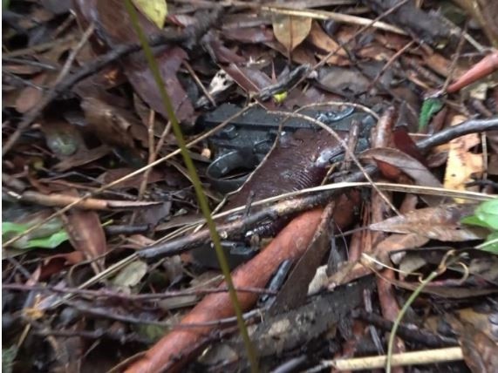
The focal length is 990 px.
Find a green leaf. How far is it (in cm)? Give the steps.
Pixel: (33, 239)
Edge pixels: (2, 232), (68, 239)
Size in pixels = √((68 - 2)² + (239 - 232)²) = 66 px
Real size ≈ 5.8 cm
Depth = focal length · real size / size in pixels = 990 · 5.8 / 66 = 87.0 cm
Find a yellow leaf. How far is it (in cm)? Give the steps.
Pixel: (462, 160)
Edge pixels: (457, 201), (465, 118)
Size in pixels = √((465 - 457)² + (201 - 118)²) = 83 px
Real size ≈ 7.5 cm
Depth = focal length · real size / size in pixels = 990 · 7.5 / 83 = 89.5 cm
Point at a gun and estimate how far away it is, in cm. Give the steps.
Pixel: (262, 139)
Edge pixels: (213, 151), (371, 116)
Size in pixels = √((371 - 213)² + (151 - 116)²) = 162 px
Real size ≈ 15.7 cm
Depth = focal length · real size / size in pixels = 990 · 15.7 / 162 = 95.9 cm
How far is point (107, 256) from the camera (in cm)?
87.6
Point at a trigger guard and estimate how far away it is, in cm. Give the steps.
Pixel: (228, 167)
Edge pixels: (211, 183), (253, 154)
Size in pixels = √((253 - 211)² + (183 - 154)²) = 51 px
Real size ≈ 4.8 cm
Depth = focal length · real size / size in pixels = 990 · 4.8 / 51 = 93.2 cm
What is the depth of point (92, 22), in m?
0.96
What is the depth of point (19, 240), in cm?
85.9
